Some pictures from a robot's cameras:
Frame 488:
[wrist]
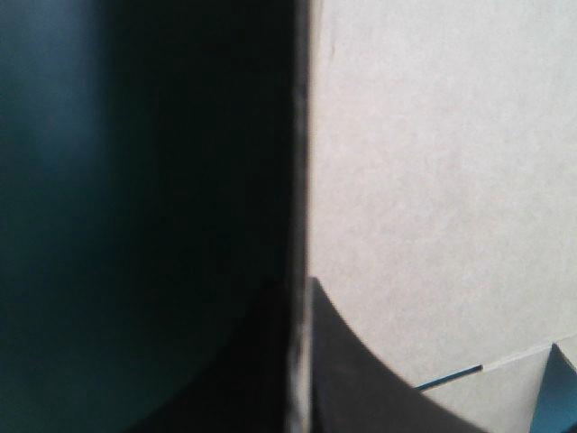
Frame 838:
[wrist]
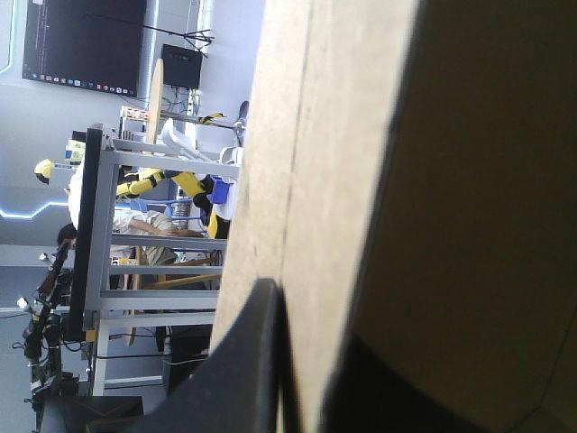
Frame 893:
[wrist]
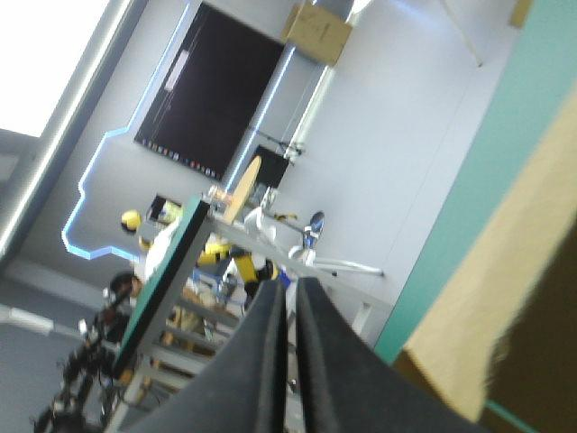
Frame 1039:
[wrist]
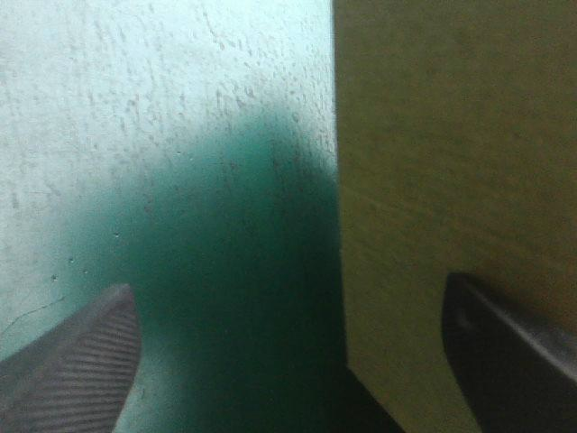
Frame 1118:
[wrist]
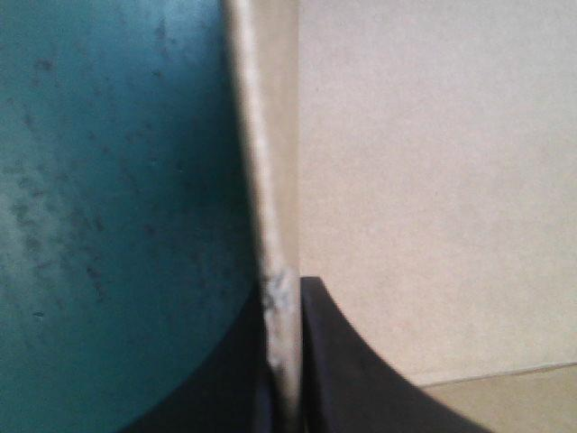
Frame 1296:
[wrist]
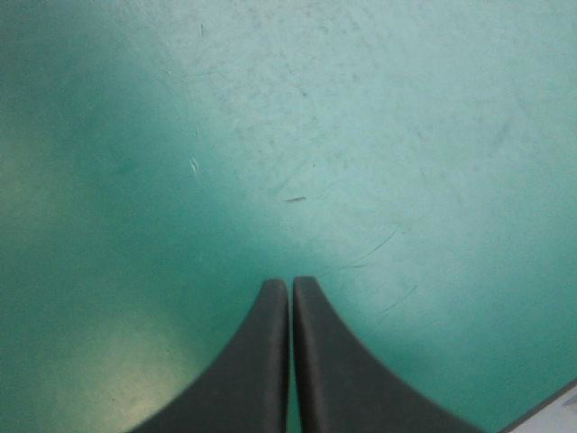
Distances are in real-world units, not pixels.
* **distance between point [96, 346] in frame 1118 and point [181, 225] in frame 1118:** 0.059 m
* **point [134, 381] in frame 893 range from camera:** 1.971 m
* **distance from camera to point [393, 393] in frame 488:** 0.067 m
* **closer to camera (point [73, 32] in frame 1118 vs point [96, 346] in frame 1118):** point [73, 32] in frame 1118
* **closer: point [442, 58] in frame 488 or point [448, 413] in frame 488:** point [448, 413] in frame 488
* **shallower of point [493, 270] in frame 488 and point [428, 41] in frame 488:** point [428, 41] in frame 488
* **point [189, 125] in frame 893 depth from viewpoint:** 4.940 m
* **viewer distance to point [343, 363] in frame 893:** 0.077 m
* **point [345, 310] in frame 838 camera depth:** 0.068 m
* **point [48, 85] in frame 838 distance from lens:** 4.828 m
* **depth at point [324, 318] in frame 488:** 0.092 m
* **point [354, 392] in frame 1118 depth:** 0.067 m
